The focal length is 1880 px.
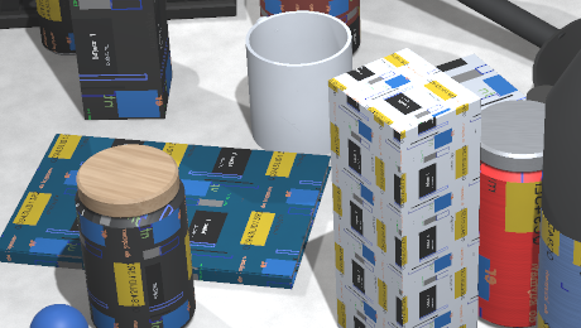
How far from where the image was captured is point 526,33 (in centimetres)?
161.2

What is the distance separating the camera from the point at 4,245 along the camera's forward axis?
4.739 feet

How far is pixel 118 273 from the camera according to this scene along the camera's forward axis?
1.316m

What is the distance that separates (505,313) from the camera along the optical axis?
1.342m

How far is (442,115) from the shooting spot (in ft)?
3.946

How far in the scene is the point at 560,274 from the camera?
1208mm

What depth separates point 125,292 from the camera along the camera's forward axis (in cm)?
132.5

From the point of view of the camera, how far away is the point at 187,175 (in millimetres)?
1509
